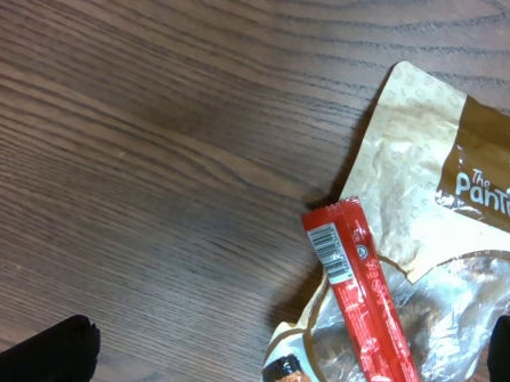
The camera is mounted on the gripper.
When laying out callouts, which side of the beige snack pouch at pixel x=488, y=200, right or left, is nearer the gripper?
Answer:
Left.
Suppose someone mistakenly exchanged the positions of the brown header at pixel x=504, y=167 and the red stick pack at pixel x=337, y=227. Would the red stick pack at pixel x=337, y=227 end up on the left or right of the brown header at pixel x=504, y=167 from this camera's view?
Answer:
Right.
If the robot kept only the left half of the image, would the brown header at pixel x=504, y=167 still be visible?
Answer:
No.
Does the beige snack pouch at pixel x=488, y=200 sit sideways between the red stick pack at pixel x=337, y=227 and the image's right edge?
Answer:
Yes.
